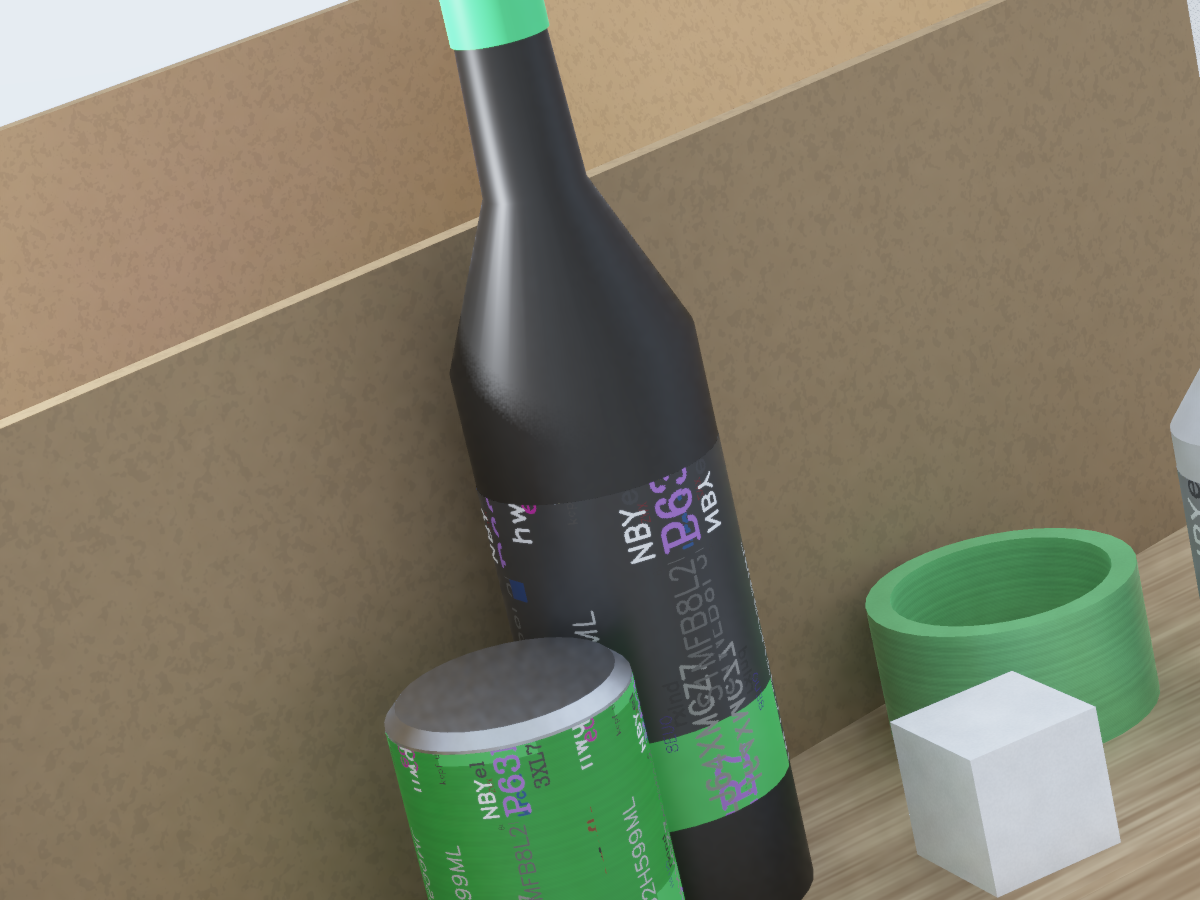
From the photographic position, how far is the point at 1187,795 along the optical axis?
3.556ft

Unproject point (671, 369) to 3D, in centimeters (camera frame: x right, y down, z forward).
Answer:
(2.1, -2.4, 101.4)

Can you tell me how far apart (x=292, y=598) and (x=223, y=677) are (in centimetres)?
3.3

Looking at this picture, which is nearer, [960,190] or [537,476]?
[537,476]

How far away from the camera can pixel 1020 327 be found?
1234 mm

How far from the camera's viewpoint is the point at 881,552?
3.930 feet

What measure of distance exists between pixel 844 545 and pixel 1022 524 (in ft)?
0.299

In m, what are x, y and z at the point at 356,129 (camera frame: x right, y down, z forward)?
(-0.108, -0.142, 1.518)

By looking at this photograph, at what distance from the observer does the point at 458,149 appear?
5.108ft

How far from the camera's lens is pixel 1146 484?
4.228ft

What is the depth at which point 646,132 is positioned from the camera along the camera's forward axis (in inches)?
60.04

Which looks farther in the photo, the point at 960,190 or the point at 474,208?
the point at 474,208

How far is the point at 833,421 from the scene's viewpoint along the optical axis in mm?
1176

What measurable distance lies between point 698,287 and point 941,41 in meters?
0.140

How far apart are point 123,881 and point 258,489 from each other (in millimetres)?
122

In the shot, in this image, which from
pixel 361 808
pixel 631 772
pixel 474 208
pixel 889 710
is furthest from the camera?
pixel 474 208

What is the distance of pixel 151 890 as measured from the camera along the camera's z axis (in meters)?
1.008
